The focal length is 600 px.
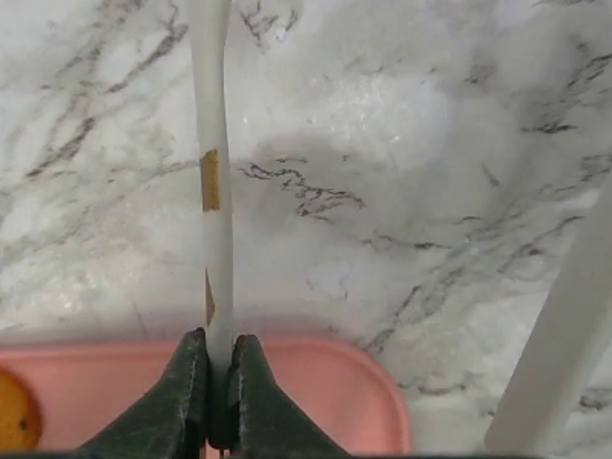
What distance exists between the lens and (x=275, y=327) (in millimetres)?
208

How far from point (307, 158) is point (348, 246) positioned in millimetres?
32

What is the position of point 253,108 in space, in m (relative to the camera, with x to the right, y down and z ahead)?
(-0.018, -0.040, 0.201)

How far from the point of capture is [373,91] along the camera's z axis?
0.660ft

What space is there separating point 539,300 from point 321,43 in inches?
4.40

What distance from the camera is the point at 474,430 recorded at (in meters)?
0.21

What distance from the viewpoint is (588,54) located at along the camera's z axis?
201 mm

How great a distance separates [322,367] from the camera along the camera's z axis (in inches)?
8.07

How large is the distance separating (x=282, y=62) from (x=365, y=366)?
0.10 metres

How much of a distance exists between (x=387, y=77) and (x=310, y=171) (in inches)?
1.52

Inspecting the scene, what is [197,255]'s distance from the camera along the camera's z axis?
20.5 cm

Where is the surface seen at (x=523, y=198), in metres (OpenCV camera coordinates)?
(0.071, -0.010, 0.205)

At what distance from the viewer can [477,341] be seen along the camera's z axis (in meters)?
0.21

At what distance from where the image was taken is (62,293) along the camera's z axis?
206 millimetres

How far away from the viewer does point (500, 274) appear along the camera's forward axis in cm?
20.7

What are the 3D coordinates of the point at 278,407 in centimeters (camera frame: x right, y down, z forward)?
(-0.5, 2.9, 9.7)

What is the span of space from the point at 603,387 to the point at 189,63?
0.18m

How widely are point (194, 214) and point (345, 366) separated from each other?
73mm
